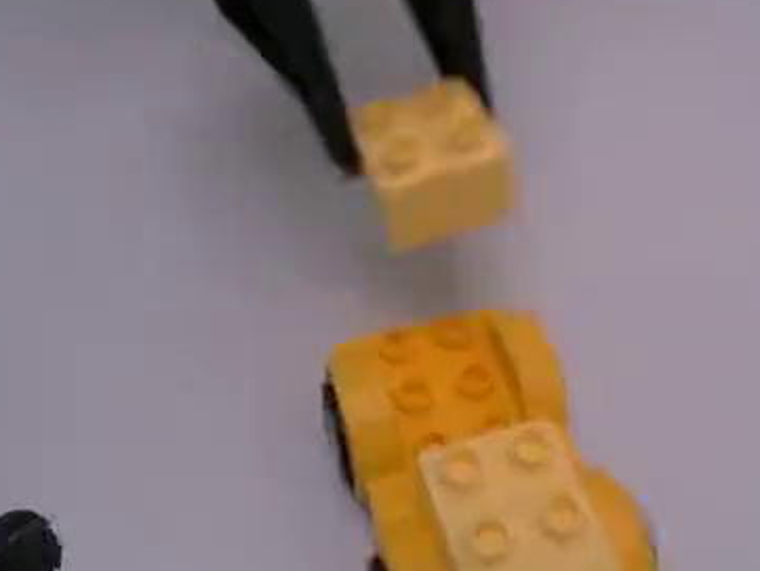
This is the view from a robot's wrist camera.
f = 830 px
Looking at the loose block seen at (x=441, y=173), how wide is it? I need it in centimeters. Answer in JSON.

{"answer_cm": 3.4}

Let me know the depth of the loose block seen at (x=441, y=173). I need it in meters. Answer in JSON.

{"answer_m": 0.188}

